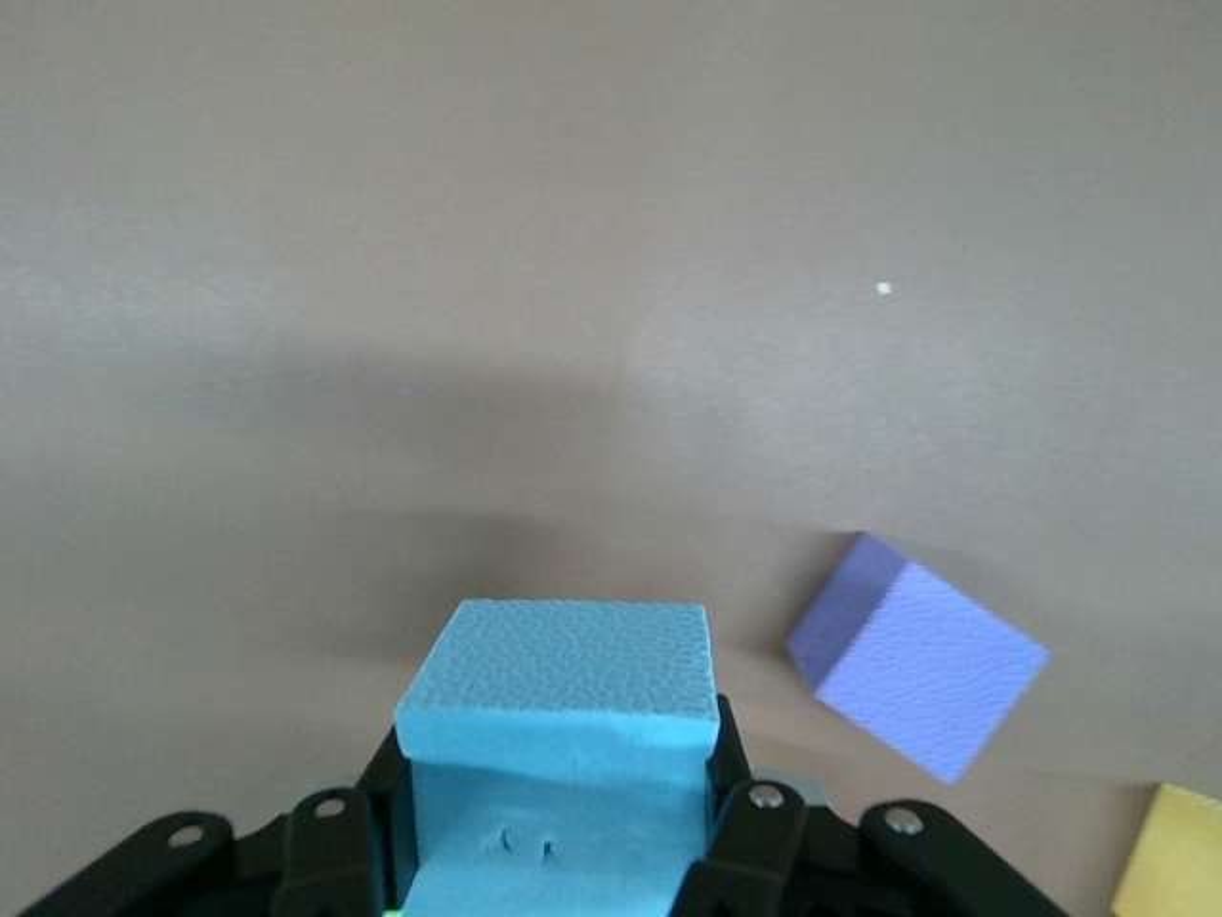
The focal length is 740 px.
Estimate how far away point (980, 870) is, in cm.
9.5
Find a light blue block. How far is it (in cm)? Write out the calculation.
Location: (558, 725)
Endpoints: (409, 758), (707, 758)
Size in pixels = 707 - 409 = 298 px
True size ≈ 5.3 cm
Depth = focal length * true size / size in pixels = 740 * 5.3 / 298 = 13.2 cm
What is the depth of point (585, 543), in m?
0.323
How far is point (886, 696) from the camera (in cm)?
26.7
